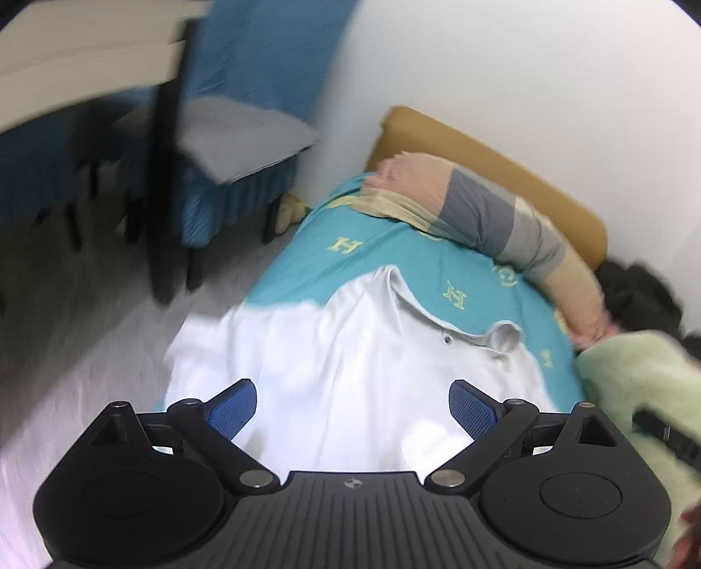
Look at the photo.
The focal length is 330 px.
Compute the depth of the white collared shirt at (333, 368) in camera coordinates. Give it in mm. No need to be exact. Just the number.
301

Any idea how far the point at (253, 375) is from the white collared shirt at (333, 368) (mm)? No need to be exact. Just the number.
74

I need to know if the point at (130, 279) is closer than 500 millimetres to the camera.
no

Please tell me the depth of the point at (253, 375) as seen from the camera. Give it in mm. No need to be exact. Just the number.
272

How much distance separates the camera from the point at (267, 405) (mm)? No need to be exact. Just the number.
256

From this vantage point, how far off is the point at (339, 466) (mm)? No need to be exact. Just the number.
234

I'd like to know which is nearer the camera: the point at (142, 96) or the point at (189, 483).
point at (189, 483)

